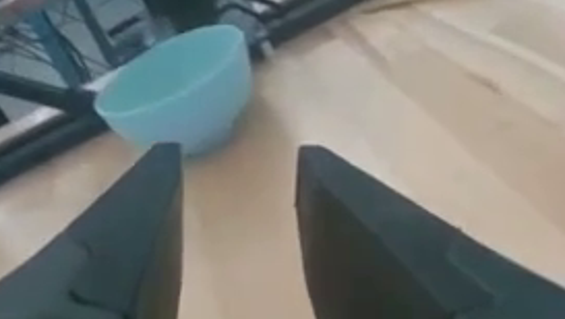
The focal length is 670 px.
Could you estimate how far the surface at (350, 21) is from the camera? Its depth is about 73.9 cm.
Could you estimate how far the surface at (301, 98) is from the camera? Its depth is about 63.7 cm.
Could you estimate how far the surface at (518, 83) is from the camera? Its depth is about 51.6 cm.
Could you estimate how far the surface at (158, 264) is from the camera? Its depth is about 7.2 cm.
